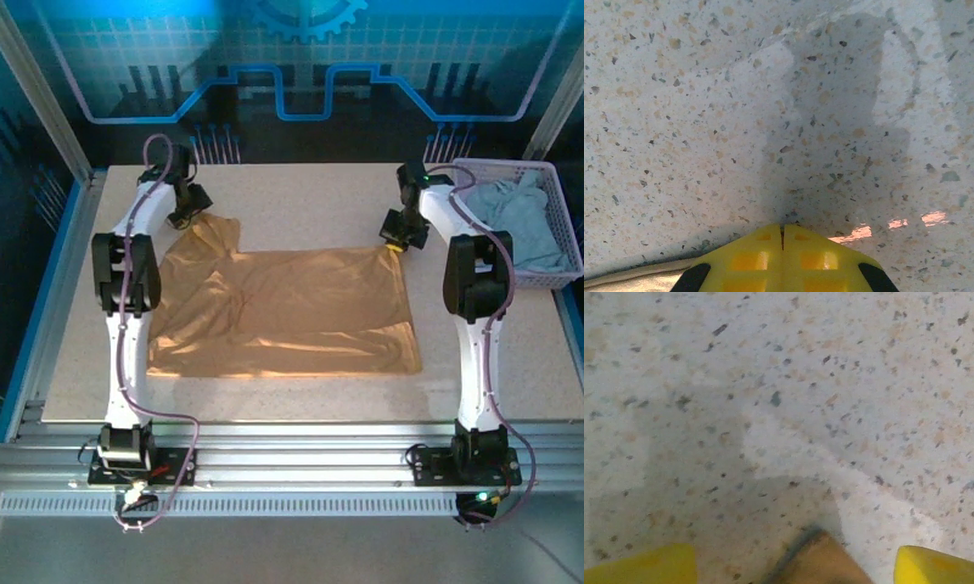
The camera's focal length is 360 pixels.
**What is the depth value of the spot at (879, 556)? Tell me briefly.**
4.7 inches, roughly.

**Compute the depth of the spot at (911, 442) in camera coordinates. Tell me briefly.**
4.8 inches, roughly.

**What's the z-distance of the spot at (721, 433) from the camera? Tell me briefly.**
Depth: 4.2 inches.

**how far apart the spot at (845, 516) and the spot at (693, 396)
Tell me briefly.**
It's about 2.4 inches.

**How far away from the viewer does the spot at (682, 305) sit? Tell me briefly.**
The camera is 4.0 inches from the spot at (682, 305).

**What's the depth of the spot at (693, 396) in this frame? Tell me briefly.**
About 4.1 inches from the camera.

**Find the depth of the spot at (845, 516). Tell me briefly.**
Depth: 4.6 inches.

